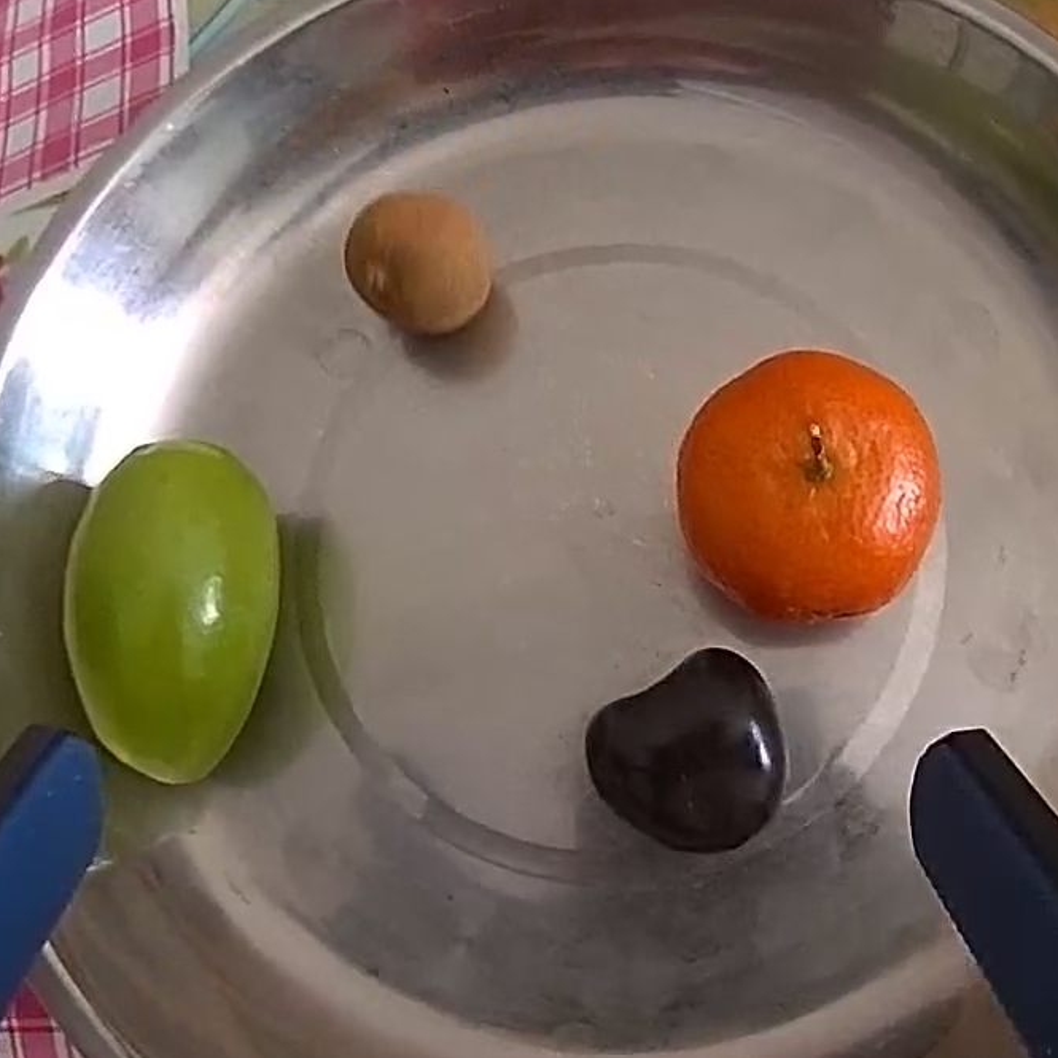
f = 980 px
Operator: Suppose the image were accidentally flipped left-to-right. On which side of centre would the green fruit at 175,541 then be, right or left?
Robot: Right.
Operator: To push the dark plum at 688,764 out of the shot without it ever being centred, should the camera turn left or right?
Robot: Left.
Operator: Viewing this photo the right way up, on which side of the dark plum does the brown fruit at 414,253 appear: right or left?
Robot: Left.
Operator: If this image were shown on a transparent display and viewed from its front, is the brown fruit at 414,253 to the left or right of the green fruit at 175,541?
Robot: Right.
